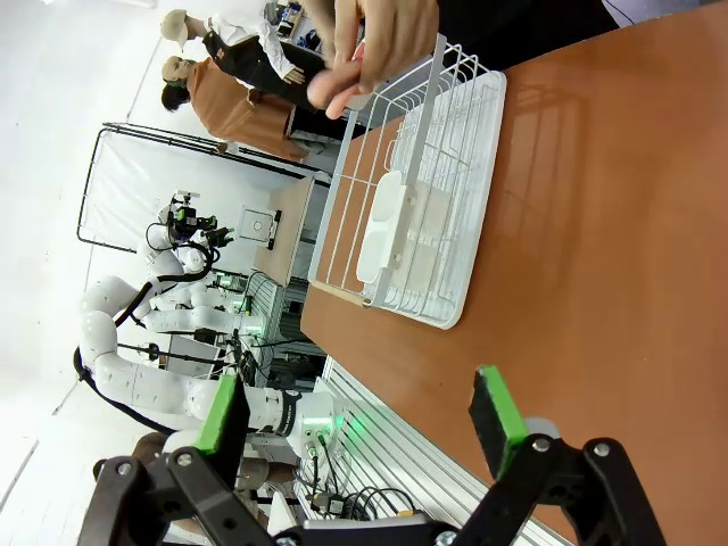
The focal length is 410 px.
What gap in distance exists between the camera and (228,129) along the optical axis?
2.281 metres

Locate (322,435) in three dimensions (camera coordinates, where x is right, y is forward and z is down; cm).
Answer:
(-11.1, 103.5, 40.7)

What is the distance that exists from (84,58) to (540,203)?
450.3 cm

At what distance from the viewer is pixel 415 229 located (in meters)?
0.550

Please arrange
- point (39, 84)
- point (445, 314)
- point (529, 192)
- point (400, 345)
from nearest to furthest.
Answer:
1. point (529, 192)
2. point (445, 314)
3. point (400, 345)
4. point (39, 84)

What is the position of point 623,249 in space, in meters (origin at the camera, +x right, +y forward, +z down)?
(0.270, 0.369, -0.033)

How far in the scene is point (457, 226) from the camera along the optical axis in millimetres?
607

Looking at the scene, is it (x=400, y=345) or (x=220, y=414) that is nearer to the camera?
(x=220, y=414)

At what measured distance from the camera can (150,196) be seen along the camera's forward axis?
3261 mm

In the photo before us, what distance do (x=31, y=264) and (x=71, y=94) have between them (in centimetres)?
170.3

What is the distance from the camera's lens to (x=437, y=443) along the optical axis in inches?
22.28

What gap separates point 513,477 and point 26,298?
445.7 centimetres

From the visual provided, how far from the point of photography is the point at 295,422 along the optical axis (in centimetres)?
103.4

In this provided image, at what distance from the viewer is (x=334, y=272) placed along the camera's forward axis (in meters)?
1.062

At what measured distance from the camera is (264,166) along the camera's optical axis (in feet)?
11.377

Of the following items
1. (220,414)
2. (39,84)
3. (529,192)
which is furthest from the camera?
(39,84)

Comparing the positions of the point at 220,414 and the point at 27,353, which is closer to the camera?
the point at 220,414

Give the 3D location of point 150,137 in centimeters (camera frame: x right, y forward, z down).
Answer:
(-189.3, 315.6, -127.5)

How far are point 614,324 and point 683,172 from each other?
0.566 ft

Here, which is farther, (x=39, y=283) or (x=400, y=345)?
(x=39, y=283)

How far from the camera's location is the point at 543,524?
0.384m

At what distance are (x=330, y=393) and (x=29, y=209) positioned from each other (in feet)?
12.405

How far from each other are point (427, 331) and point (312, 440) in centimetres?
55.5
